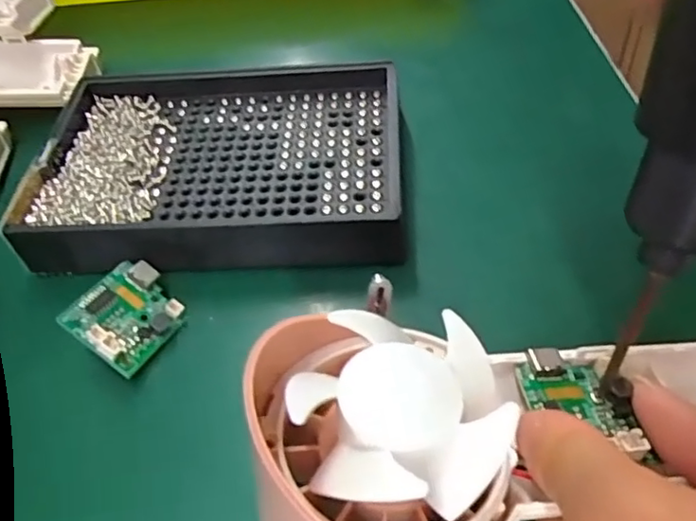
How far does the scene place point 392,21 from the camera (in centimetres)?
32.5

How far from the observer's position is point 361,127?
0.245 meters

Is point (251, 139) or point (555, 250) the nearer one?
point (555, 250)

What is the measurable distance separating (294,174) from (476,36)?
14.2 cm

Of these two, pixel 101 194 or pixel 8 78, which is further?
pixel 8 78

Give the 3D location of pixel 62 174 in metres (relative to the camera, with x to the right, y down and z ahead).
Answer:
(-0.109, -0.033, 0.237)

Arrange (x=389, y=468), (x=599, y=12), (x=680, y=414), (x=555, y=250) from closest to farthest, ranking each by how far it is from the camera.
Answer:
(x=389, y=468), (x=680, y=414), (x=555, y=250), (x=599, y=12)

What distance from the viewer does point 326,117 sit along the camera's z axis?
0.250 m

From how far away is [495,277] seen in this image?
0.213 meters

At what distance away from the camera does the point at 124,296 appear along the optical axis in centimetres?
20.4

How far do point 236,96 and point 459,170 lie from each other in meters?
0.100

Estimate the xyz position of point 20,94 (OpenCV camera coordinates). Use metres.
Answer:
(-0.140, -0.071, 0.266)

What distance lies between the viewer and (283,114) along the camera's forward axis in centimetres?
25.3

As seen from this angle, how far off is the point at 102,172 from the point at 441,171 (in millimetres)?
131

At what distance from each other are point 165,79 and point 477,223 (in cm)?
14.5

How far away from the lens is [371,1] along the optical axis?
33.9 cm

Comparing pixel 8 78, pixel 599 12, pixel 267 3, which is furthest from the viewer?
pixel 599 12

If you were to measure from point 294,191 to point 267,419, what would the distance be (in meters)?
0.104

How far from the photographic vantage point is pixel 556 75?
0.274 m

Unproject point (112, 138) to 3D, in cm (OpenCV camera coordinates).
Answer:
(-9.5, -4.9, 24.9)

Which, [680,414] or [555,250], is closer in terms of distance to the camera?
[680,414]

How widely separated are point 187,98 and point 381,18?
12.3 centimetres

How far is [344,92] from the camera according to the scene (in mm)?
258
